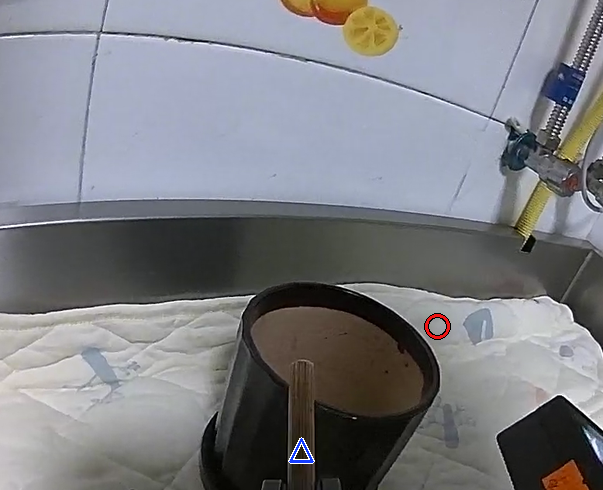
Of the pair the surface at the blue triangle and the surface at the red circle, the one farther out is the surface at the red circle.
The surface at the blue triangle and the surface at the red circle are 35 centimetres apart.
